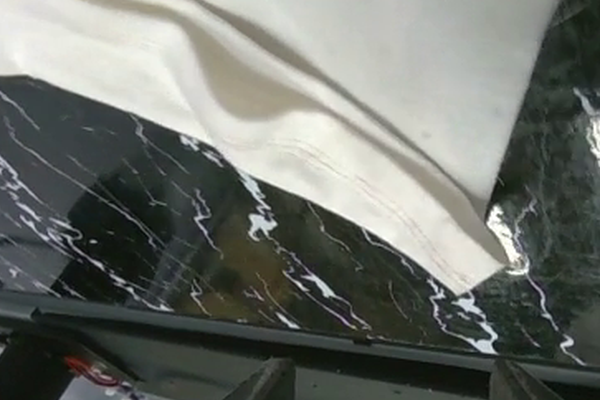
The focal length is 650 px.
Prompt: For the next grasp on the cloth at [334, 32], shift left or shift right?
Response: left

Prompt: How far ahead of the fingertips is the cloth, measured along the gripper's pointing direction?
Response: 0.050 m

